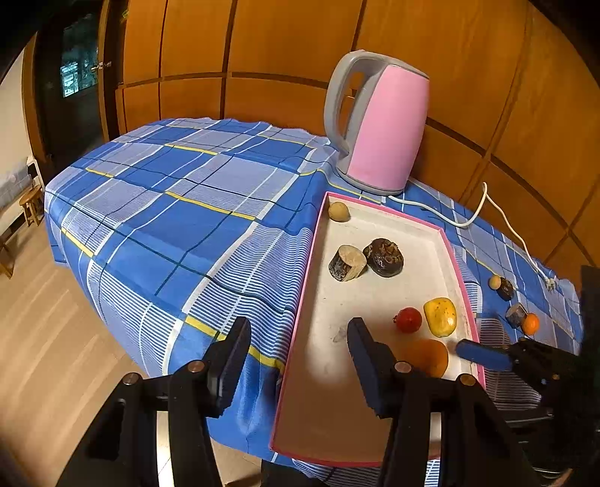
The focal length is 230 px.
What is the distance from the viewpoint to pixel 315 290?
0.227 metres

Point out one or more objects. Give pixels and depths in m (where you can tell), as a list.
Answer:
- pink kettle (379, 120): 0.297 m
- pink-rimmed white tray (300, 337)

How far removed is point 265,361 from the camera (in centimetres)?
17.2

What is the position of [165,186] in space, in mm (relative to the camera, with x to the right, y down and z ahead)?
(-223, -125, 325)

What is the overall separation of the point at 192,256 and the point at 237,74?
0.632 meters

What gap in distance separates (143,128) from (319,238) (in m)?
0.737

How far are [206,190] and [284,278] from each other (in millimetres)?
207

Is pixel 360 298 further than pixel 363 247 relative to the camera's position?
No

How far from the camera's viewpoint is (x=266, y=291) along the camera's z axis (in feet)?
0.707

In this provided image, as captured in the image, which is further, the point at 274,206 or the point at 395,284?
the point at 274,206

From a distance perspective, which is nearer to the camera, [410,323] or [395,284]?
[410,323]

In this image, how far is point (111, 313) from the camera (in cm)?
19.7

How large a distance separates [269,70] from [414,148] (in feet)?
1.513

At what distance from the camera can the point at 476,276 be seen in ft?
0.966

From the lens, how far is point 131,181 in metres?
0.327

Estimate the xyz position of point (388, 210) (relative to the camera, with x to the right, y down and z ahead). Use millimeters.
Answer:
(129, -72, 308)

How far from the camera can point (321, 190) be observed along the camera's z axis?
1.132 feet

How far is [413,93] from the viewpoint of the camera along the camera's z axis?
0.256 metres
